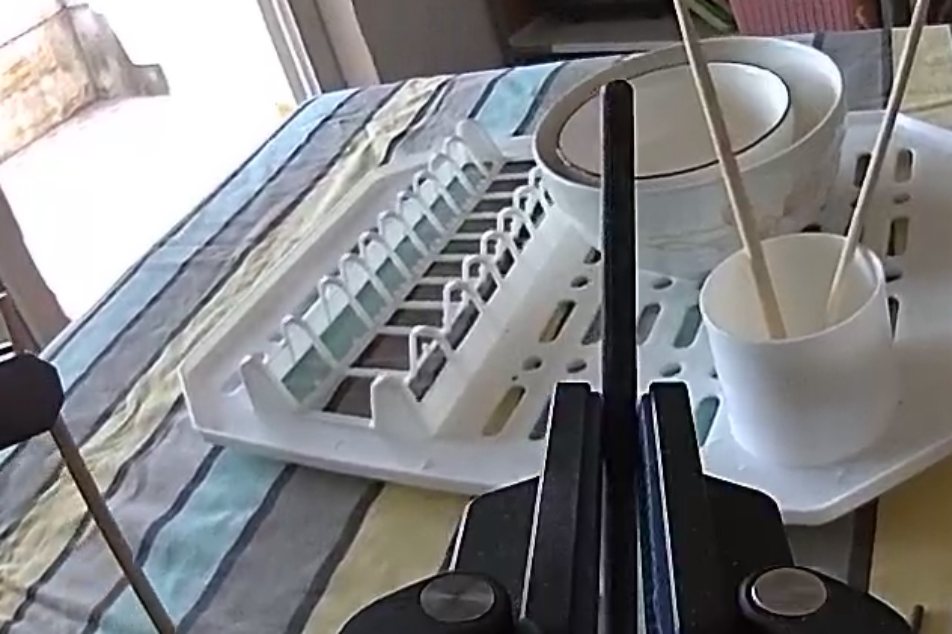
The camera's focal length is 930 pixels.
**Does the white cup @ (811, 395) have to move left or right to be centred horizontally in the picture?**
left

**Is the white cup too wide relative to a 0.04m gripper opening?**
yes

